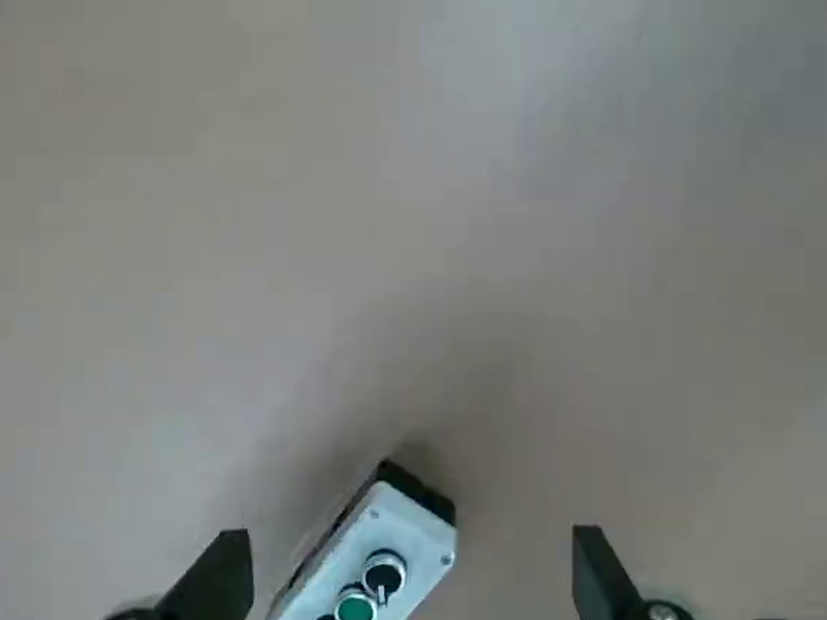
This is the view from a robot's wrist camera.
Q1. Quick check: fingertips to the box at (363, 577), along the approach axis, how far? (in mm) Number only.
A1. 186

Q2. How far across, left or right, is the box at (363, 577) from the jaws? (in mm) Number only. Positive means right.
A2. -46

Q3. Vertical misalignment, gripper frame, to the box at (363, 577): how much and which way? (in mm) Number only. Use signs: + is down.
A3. 123

